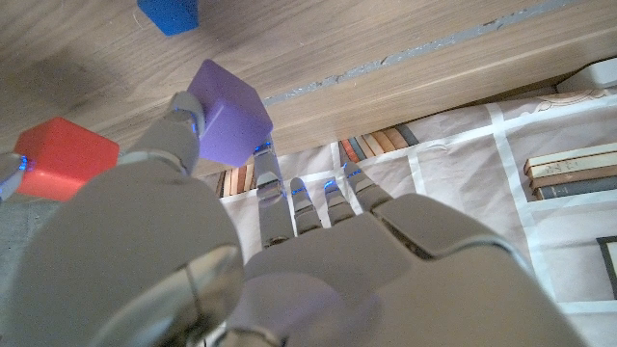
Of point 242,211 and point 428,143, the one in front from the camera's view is point 428,143.
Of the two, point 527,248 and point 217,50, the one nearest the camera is point 217,50.
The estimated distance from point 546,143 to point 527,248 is 7.0in.
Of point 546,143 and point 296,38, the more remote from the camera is point 546,143.
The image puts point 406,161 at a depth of 18.5in.
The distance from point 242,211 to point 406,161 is 17.2in.
